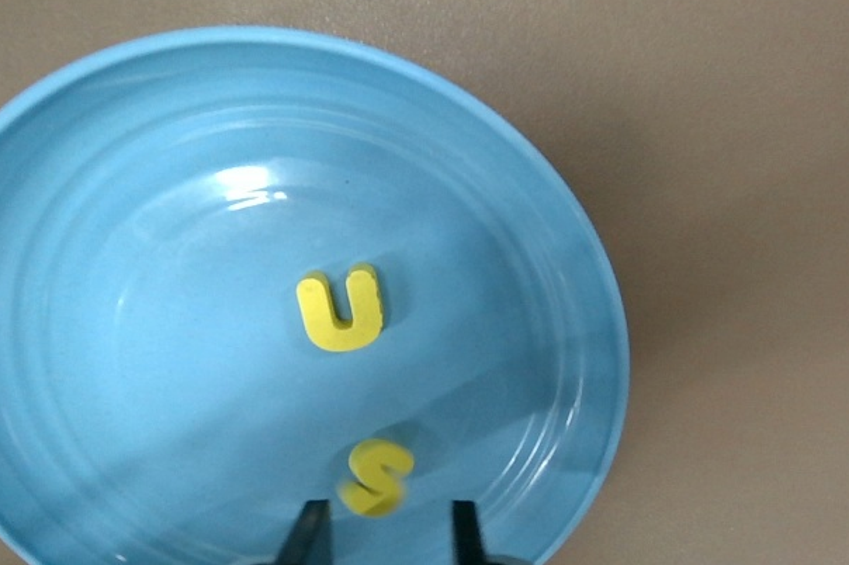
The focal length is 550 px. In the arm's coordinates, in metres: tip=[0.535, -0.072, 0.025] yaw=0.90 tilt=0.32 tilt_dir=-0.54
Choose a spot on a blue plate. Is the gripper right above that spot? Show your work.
Blue plate: at (160, 416)
Going straight down, the gripper lands at: (389, 486)
Error right in the image ≈ -0.072 m
Error up in the image ≈ 0.028 m
Image right, in the arm's axes = (cos(yaw), sin(yaw)) = (cos(0.90), sin(0.90)) = (0.622, 0.783)
Image up, in the arm's axes = (-sin(yaw), cos(yaw)) = (-0.783, 0.622)
Move = error right · image right + error up · image up = -0.072 · (0.622, 0.783) + 0.028 · (-0.783, 0.622) = (-0.067, -0.039) m
Goal = tip + move = (0.535, -0.072) + (-0.067, -0.039) = (0.468, -0.111) m
Distance to move = √((-0.067)² + (-0.039)²) = 0.078 m
Lined up (within 0.02 m)? 0.078 ≥ 0.02, so no
